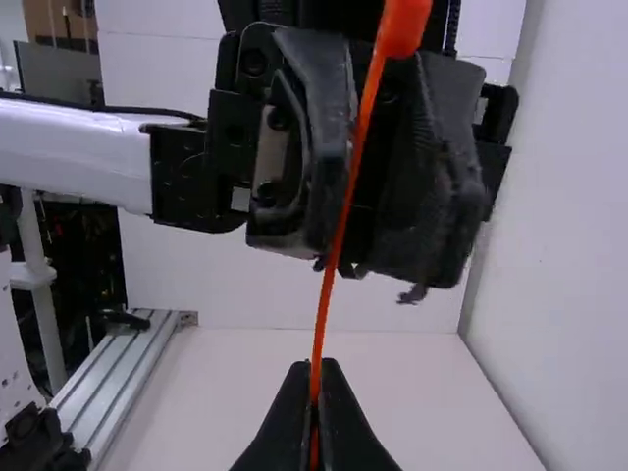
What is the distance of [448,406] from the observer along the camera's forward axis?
0.70 meters

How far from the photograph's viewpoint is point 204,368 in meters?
0.75

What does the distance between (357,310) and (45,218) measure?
1.44 meters

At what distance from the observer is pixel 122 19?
2.218 feet

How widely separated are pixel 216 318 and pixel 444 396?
0.51 m

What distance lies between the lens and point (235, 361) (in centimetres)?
77.8

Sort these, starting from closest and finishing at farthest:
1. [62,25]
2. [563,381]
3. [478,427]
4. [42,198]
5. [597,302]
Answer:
[597,302]
[563,381]
[478,427]
[42,198]
[62,25]

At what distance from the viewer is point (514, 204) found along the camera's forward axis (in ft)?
2.49

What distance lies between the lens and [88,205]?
5.398 ft

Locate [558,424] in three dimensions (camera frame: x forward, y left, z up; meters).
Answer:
(0.605, -0.387, -0.293)

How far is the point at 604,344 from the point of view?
532 mm

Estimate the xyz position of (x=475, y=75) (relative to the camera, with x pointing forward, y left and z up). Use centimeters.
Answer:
(10.8, -4.5, 4.7)

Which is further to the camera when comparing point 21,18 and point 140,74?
point 21,18

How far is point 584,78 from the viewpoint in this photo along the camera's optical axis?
0.60 m

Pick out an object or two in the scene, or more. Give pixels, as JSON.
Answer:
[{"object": "strap", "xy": [343, 217]}]

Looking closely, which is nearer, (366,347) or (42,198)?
(366,347)

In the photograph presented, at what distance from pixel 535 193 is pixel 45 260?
121.2cm

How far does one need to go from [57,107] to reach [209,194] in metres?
0.13
